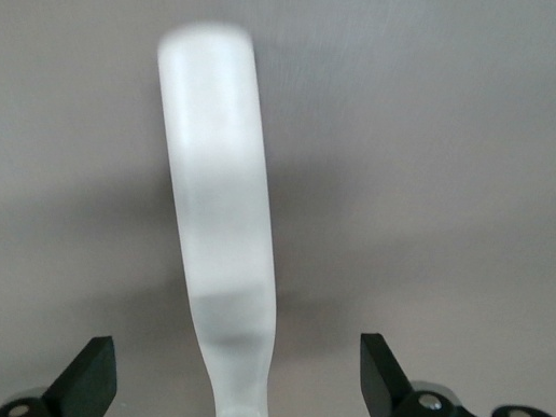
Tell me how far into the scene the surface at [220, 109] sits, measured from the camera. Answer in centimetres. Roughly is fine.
I'd estimate 16 cm.
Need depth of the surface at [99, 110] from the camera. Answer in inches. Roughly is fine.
It's roughly 8 in from the lens.
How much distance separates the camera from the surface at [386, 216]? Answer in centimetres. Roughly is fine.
It's roughly 22 cm from the lens.
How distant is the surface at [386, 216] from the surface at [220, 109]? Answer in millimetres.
It comes to 107 mm.
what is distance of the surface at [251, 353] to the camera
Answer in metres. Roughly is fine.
Somewhere near 0.19 m.
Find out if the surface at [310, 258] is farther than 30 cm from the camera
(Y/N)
N.
